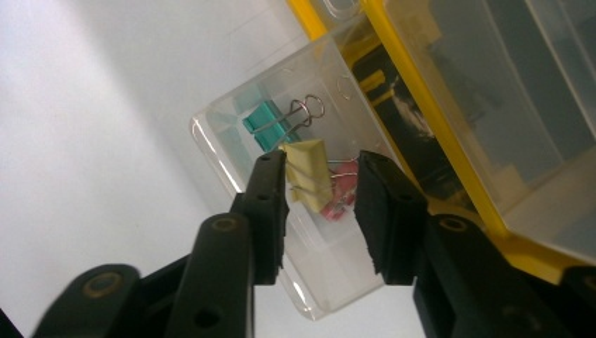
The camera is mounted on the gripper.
In three-dimensional space, how far apart are point (269, 221) and point (280, 176)? Use centimetres.
Answer: 2.2 cm
what is distance of point (198, 62) to the camera
Use centimetres.
Answer: 23.7 cm
Looking at this photo, what's the depth of point (280, 176)? Use centimetres.
Answer: 9.9 cm
